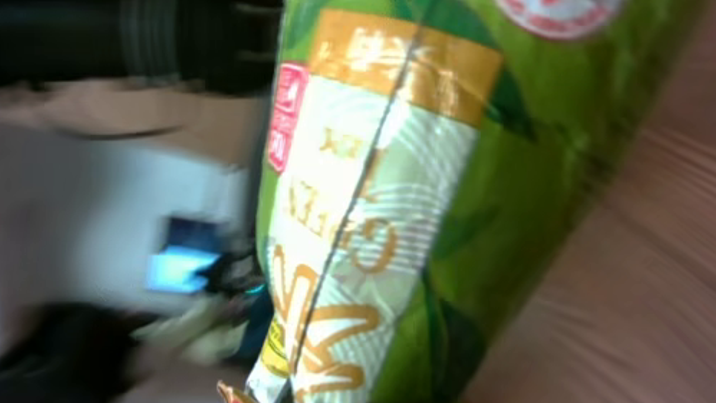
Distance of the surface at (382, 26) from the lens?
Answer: Around 6.3 centimeters.
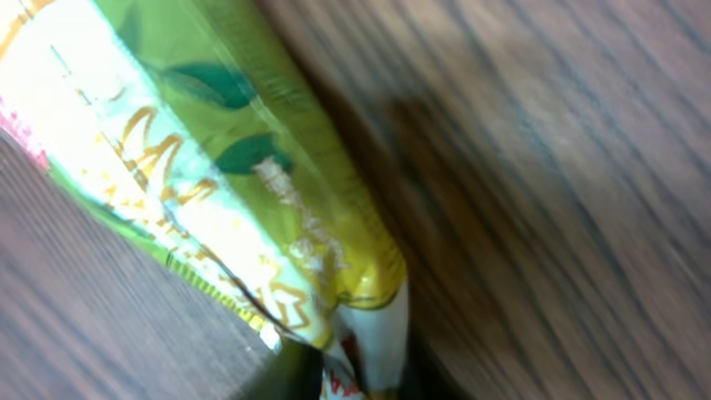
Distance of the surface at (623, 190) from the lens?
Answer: Around 8.9 centimeters.
